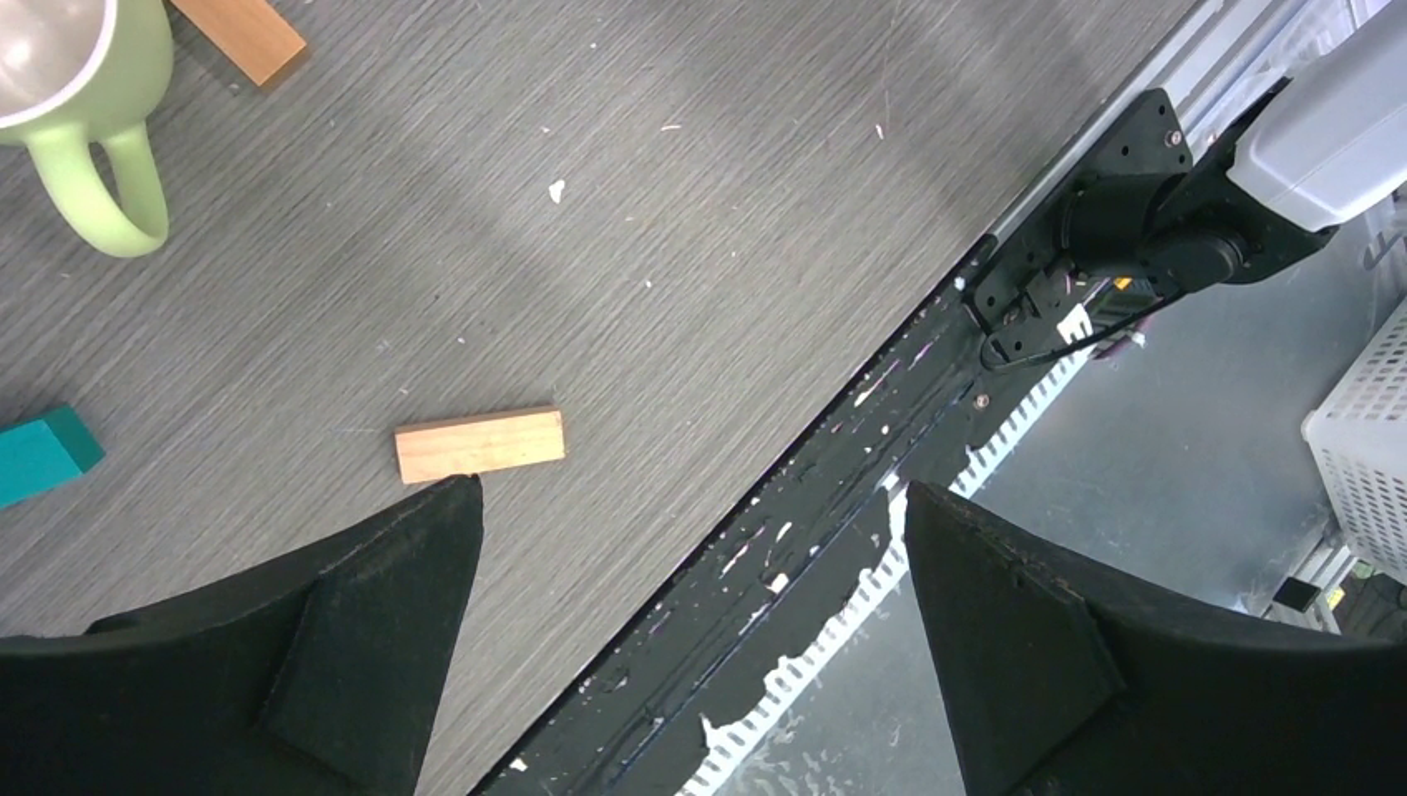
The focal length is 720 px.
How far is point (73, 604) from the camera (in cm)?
29.4
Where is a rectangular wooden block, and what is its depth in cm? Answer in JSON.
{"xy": [485, 443], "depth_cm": 33.4}
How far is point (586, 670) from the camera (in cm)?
40.1
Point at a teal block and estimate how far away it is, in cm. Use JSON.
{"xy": [50, 451], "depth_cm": 26.0}
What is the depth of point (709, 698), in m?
0.43
